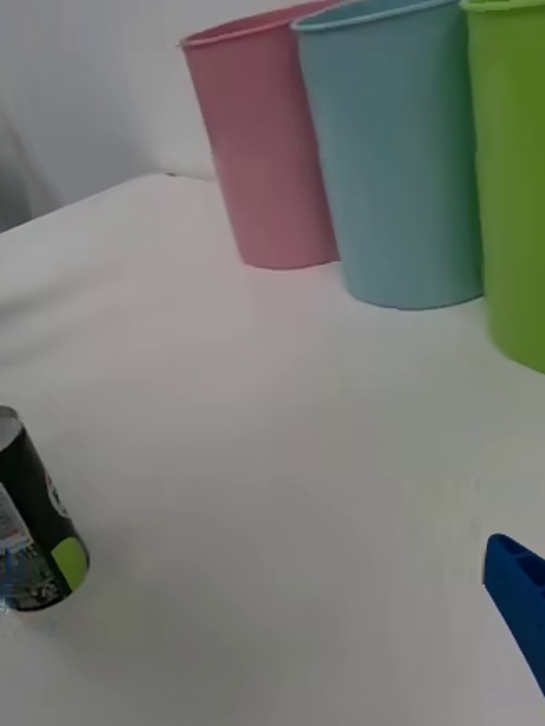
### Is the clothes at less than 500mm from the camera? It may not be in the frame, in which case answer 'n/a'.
n/a

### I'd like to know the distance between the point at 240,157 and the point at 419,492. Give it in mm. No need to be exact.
About 382mm.

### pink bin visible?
yep

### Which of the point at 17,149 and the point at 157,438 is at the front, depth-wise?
The point at 157,438 is closer to the camera.

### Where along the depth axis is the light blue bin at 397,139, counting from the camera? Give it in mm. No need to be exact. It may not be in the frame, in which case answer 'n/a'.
Estimated at 476mm.

